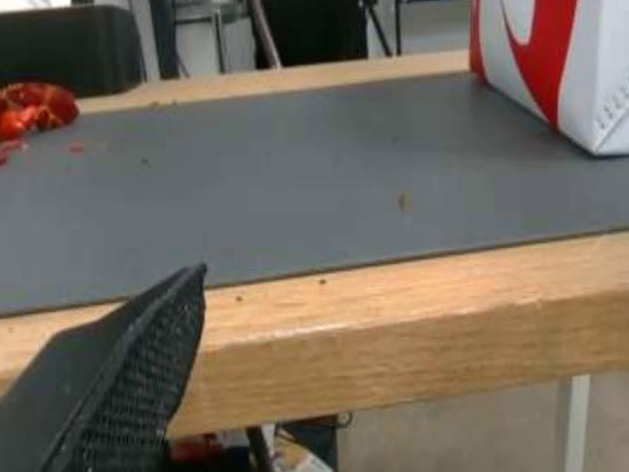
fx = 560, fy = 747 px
Q: The surface at (498, 345) nearer to the lens than the surface at (277, 181)? Answer yes or no.
A: yes
Q: what depth is the surface at (172, 269) at
(in mm)
A: 199
Q: The surface at (64, 356) closer than the surface at (609, 300)? Answer yes or no.
A: yes
Q: Distance of the surface at (132, 137) from the lens? (in mm)
A: 441
